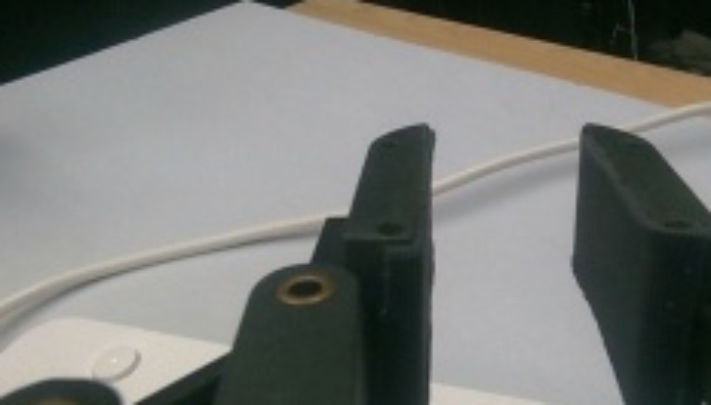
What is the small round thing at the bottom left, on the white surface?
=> A clear or white rounded bump
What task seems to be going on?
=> The robot seems to be positioning its open gripper around a white cable, perhaps to grasp it.
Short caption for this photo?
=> Open gripper over a white cable
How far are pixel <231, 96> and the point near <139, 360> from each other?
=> 29.2 centimetres
